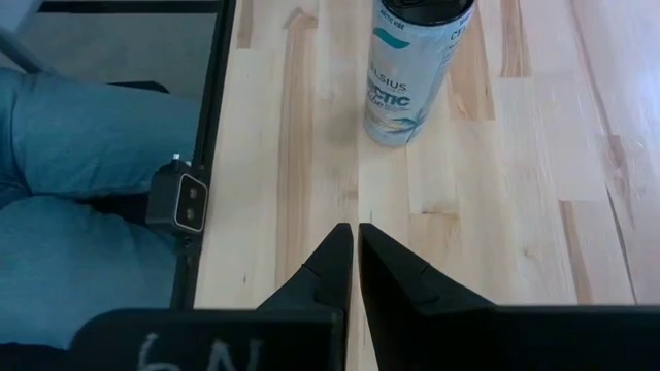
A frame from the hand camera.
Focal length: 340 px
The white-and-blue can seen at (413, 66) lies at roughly 20.4 cm from the camera.
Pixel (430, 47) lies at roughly 18.8 cm from the camera.
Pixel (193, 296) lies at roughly 28.6 cm from the camera.
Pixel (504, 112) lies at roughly 32.3 cm from the camera.
